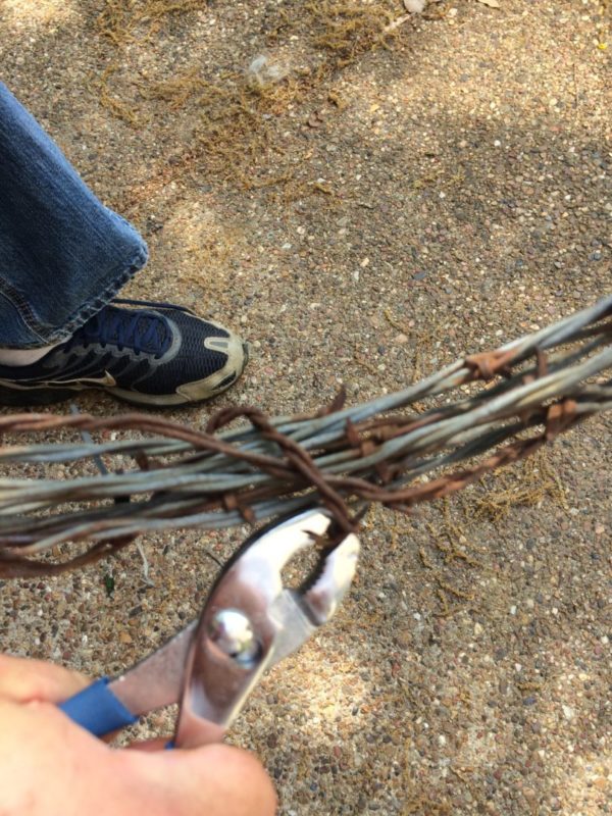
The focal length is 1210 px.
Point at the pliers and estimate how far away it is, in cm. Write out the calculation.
Location: (230, 635)
Opposite edges: (97, 735), (352, 533)
Apparent size = √((352 − 97)² + (735 − 533)²) = 325 px
True size ≈ 9.5 cm
Depth = focal length × true size / apparent size = 1210 × 9.5 / 325 = 35.4 cm
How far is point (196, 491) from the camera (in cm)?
34.3
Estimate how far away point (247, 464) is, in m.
0.35
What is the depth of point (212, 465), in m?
0.34
